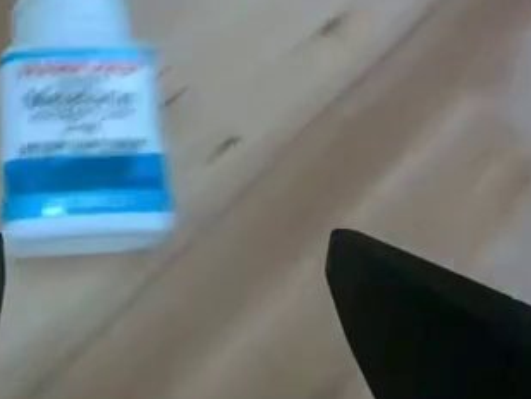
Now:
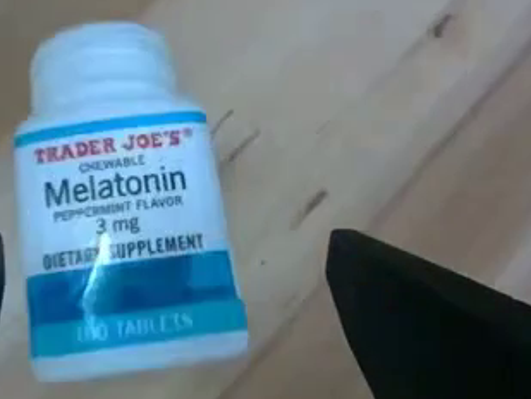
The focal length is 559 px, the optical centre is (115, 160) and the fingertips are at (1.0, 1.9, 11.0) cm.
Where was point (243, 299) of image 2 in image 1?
[170, 195]
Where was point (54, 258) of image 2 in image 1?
[28, 147]
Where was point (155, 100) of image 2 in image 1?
[115, 40]
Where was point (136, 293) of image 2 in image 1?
[89, 178]
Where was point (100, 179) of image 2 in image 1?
[68, 93]
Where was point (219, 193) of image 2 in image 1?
[158, 115]
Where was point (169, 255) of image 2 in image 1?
[117, 153]
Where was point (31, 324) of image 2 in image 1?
[5, 195]
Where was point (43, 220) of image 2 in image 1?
[21, 119]
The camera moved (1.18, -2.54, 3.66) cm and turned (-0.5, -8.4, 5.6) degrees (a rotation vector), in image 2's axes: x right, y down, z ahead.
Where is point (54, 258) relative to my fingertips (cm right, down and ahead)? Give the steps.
Same point in image 1: (28, 147)
Lens distortion: small
With the camera's turn undone = (28, 147) rotated by (0.5, 8.4, -5.6) degrees = (109, 147)
Shift in y = 147 - 258 = -111 px
Pixels from centre = 147 - 160 = -13 px
Depth = (focal length · move down - pixels from centre · move ahead) / shift = (559 · (-2.54) - (-13) · 3.66) / (-111) = (-1419.86 - (-47.58)) / (-111) = -1372.28 / (-111) = 12.4 cm
Right of the camera = (x - centre x) · depth / focal length = (54 - 115) · 12.4 / 559 = -1.4 cm
Down from the camera = (y - centre y) · depth / focal length = (258 - 160) · 12.4 / 559 = 2.2 cm
Offset = (right, down, depth) - fingertips = (-1.4, 2.2, 12.4) - (1.0, 1.9, 11.0) = (-2.4, 0.3, 1.4) cm
Between the fingers? maybe
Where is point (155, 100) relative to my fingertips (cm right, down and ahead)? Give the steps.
Same point in image 1: (115, 40)
Lens distortion: small
With the camera's turn undone = (115, 40) rotated by (0.5, 8.4, -5.6) degrees = (185, 30)
Shift in y = 30 - 100 = -70 px
Pixels from centre = 30 - 160 = -130 px
Depth = (focal length · move down - pixels from centre · move ahead) / shift = (559 · (-2.54) - (-130) · 3.66) / (-70) = (-1419.86 - (-475.8)) / (-70) = -944.06 / (-70) = 13.5 cm
Right of the camera = (x - centre x) · depth / focal length = (155 - 115) · 13.5 / 559 = 1.0 cm
Down from the camera = (y - centre y) · depth / focal length = (100 - 160) · 13.5 / 559 = -1.4 cm
Offset = (right, down, depth) - fingertips = (1.0, -1.4, 13.5) - (1.0, 1.9, 11.0) = (0.0, -3.3, 2.5) cm
Between the fingers? no
